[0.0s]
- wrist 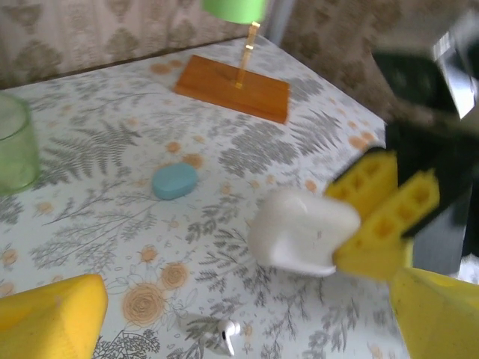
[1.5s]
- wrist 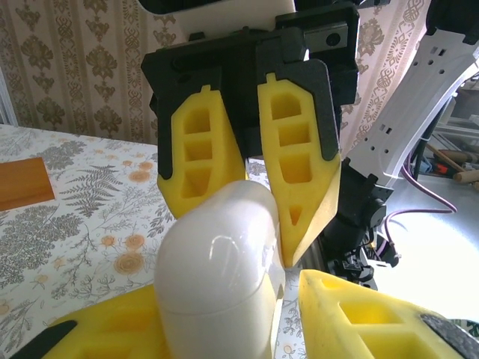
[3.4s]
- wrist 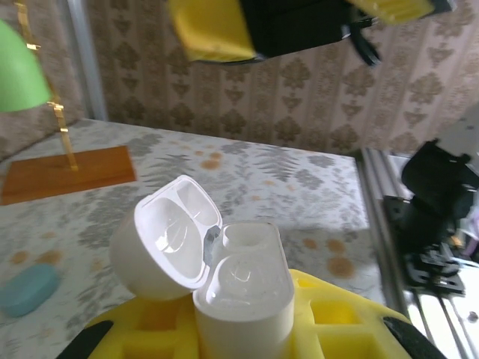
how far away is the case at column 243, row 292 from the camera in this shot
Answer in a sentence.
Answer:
The case at column 243, row 292 appears at a camera distance of 5.7 centimeters.
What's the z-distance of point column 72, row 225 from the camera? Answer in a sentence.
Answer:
The camera sees point column 72, row 225 at a depth of 44.1 centimeters.
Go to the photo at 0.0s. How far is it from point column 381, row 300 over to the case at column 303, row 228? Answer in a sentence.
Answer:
The Euclidean distance from point column 381, row 300 to the case at column 303, row 228 measures 29.5 centimeters.
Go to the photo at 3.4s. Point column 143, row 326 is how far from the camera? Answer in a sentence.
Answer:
The depth of point column 143, row 326 is 6.3 centimeters.
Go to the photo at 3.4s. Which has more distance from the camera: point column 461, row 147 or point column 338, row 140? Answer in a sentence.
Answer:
Comparing how far point column 338, row 140 and point column 461, row 147 are from the camera, the farther is point column 338, row 140.
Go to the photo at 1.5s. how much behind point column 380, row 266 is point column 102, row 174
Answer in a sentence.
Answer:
Depth-wise, point column 102, row 174 exceeds point column 380, row 266 by 9.3 centimeters.
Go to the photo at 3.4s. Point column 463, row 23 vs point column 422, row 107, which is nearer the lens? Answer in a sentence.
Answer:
The nearer to the camera, of point column 463, row 23 and point column 422, row 107, is point column 463, row 23.
